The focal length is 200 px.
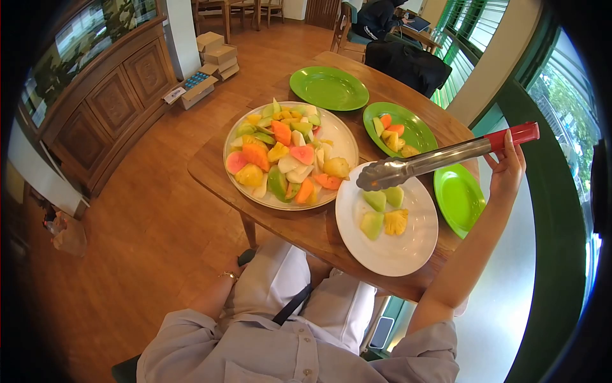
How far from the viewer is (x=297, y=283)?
0.476 metres

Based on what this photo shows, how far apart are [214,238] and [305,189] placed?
92.4cm

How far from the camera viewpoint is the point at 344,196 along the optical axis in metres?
0.323

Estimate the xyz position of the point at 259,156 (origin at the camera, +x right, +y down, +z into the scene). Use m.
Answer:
(-0.077, -0.054, 0.309)

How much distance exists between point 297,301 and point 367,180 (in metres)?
0.350

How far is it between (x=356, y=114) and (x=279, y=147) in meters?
0.269

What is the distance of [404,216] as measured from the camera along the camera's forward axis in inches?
13.28

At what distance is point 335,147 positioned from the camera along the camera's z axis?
39.6 cm

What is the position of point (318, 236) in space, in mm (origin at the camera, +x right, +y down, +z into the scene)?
(19, 77, 318)

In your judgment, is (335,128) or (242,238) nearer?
(335,128)

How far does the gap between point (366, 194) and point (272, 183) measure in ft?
0.557

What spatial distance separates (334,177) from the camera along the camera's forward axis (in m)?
0.333

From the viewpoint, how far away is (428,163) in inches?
9.20

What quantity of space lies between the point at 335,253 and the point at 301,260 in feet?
0.851

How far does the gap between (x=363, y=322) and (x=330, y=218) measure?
359mm

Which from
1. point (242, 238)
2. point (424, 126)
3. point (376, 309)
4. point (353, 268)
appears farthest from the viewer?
point (242, 238)

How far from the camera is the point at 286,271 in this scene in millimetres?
475

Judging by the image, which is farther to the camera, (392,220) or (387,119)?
(387,119)

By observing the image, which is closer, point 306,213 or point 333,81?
point 306,213

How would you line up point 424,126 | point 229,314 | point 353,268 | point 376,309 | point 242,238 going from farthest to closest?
point 242,238
point 376,309
point 424,126
point 229,314
point 353,268

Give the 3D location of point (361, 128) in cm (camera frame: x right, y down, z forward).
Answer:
(13.1, -15.0, 45.1)

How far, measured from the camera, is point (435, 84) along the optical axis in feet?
2.081

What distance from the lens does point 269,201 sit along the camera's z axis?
1.053 ft
